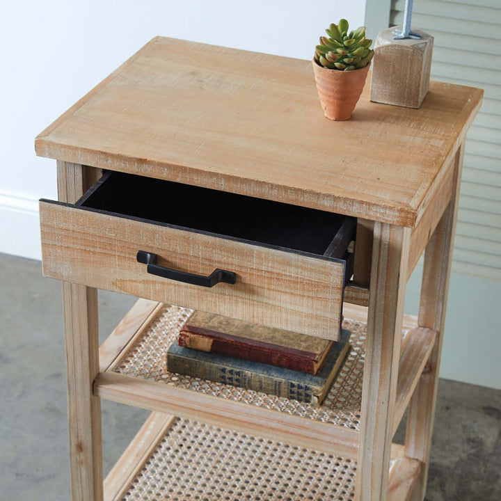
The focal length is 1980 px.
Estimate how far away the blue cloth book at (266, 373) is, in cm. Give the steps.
Edge pixels: (166, 369), (347, 356)
Actual span ≈ 24.9 cm
Span in pixels = √((347 − 166)² + (369 − 356)²) = 181 px
Depth = focal length × actual span / span in pixels = 1980 × 24.9 / 181 = 272.4 cm
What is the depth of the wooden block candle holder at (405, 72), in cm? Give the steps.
Edge pixels: (400, 26), (400, 106)
Actual span ≈ 10.4 cm
Span in pixels = 106 − 26 = 80 px
Depth = focal length × actual span / span in pixels = 1980 × 10.4 / 80 = 257.4 cm
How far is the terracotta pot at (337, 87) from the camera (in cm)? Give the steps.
Edge pixels: (368, 63), (326, 118)
Actual span ≈ 8.8 cm
Span in pixels = √((368 − 326)² + (118 − 63)²) = 69 px
Depth = focal length × actual span / span in pixels = 1980 × 8.8 / 69 = 252.5 cm
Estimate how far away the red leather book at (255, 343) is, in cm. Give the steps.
Edge pixels: (182, 326), (326, 357)
Actual span ≈ 20.7 cm
Span in pixels = √((326 − 182)² + (357 − 326)²) = 147 px
Depth = focal length × actual span / span in pixels = 1980 × 20.7 / 147 = 278.8 cm
